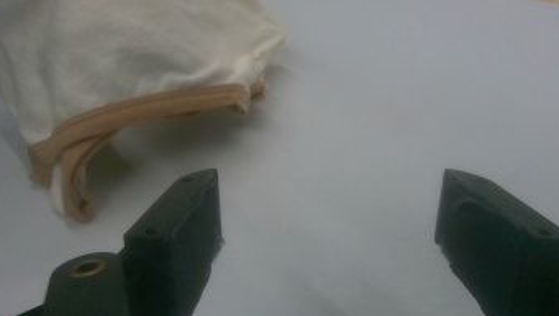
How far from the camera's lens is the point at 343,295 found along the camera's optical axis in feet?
0.483

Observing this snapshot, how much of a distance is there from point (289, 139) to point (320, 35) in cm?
14.2

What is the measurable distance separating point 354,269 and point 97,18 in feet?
0.546

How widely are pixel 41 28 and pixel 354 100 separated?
0.593 feet

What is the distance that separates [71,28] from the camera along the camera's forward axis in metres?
0.171

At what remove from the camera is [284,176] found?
0.654 feet

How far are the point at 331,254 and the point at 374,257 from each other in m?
0.019

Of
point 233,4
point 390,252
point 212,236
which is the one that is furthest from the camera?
point 233,4

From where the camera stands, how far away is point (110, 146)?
228 mm

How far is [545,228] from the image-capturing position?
0.064m

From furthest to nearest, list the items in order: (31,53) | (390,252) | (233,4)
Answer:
(233,4) > (31,53) > (390,252)

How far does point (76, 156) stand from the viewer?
0.563ft

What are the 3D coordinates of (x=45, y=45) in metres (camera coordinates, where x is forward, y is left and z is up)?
(0.177, 0.112, 0.054)

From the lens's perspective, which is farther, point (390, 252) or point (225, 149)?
point (225, 149)

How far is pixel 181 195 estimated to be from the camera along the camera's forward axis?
8.6 centimetres

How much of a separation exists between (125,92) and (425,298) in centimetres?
16.6

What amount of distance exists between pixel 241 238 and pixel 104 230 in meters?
0.070

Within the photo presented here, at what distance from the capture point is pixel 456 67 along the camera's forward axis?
26.8 cm

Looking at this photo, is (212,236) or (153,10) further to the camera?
(153,10)

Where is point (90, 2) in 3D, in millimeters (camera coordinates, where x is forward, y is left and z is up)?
(174, 89, 73)

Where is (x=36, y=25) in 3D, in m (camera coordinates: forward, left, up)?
(0.181, 0.118, 0.065)

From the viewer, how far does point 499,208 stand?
0.233 feet

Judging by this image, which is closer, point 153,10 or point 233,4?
point 153,10
